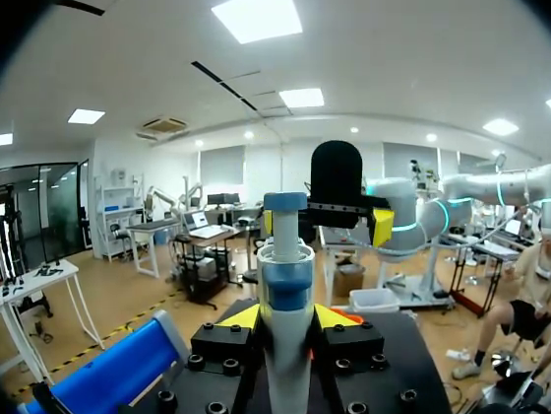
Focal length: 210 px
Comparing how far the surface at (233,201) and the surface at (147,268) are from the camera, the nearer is the surface at (147,268).
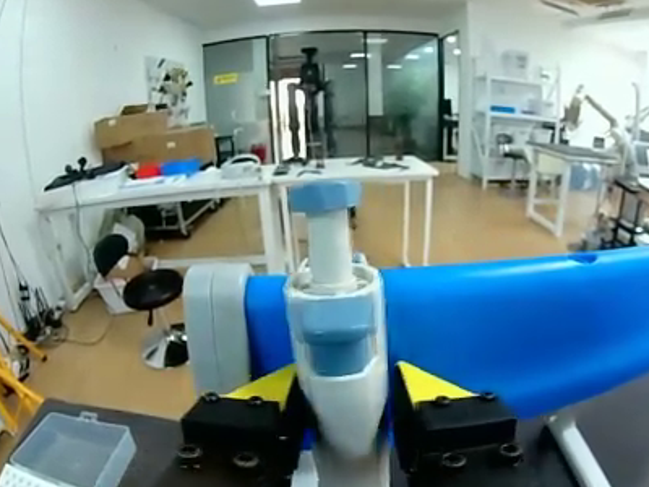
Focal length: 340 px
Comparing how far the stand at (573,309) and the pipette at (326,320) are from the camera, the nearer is the pipette.
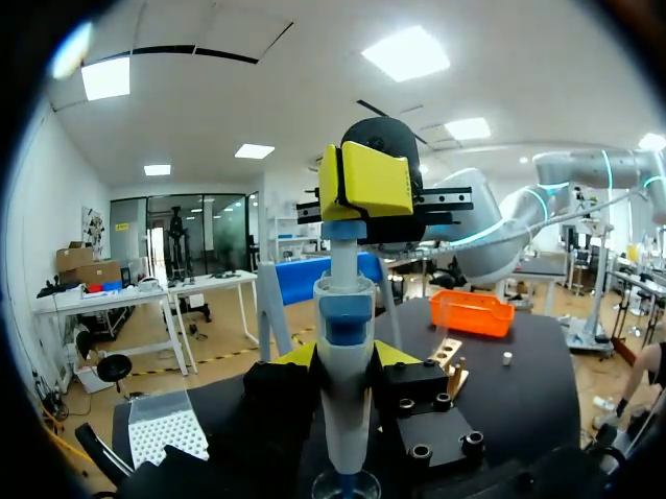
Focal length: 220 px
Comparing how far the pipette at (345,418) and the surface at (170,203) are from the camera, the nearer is the pipette at (345,418).
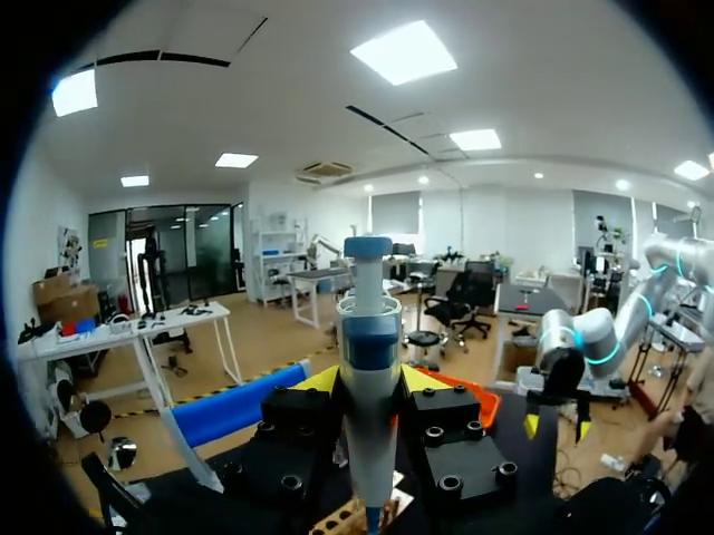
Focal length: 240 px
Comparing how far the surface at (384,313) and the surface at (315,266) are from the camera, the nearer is the surface at (384,313).
